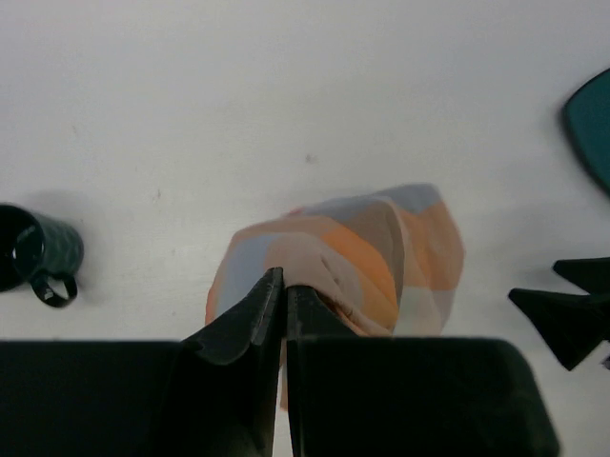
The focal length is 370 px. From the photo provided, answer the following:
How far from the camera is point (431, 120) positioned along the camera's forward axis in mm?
494

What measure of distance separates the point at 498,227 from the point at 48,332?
56.6 centimetres

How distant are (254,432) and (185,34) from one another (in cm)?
53.6

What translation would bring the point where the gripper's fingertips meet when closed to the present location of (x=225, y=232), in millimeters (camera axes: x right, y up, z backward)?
(-87, 19, -306)

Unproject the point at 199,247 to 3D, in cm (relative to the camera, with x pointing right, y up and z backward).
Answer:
(-12.3, -1.5, -45.1)

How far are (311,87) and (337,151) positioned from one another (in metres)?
0.095

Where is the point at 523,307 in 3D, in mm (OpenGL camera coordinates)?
(205, -67, -340)

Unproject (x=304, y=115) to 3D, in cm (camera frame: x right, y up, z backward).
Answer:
(0.4, 15.4, -48.2)

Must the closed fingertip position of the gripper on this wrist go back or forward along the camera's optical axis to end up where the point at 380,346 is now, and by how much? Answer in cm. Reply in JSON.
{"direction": "back", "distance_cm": 11.5}

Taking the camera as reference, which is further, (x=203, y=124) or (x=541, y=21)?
(x=541, y=21)

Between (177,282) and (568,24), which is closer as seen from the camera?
(177,282)

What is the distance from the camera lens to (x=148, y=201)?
1.491ft

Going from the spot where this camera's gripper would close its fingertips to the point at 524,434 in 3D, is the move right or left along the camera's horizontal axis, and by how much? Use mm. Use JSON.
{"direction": "right", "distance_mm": 24}

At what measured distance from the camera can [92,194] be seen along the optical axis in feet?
1.479

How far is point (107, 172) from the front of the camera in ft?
1.495

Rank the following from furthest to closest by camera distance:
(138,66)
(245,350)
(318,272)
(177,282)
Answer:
(138,66) > (177,282) > (318,272) > (245,350)

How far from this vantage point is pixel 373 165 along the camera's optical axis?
1.576ft

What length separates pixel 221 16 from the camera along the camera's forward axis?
0.496 m

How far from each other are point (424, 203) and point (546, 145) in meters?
0.197

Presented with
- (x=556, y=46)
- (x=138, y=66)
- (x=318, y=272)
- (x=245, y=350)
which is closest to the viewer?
(x=245, y=350)

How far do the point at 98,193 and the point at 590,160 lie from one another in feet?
2.064

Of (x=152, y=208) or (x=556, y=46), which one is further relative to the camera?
(x=556, y=46)

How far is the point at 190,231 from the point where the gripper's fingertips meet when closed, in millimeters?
331

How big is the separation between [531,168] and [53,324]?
2.072 ft

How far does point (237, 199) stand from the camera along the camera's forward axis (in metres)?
0.462

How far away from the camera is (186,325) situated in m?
0.438

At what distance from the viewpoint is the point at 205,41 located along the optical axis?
0.489 m
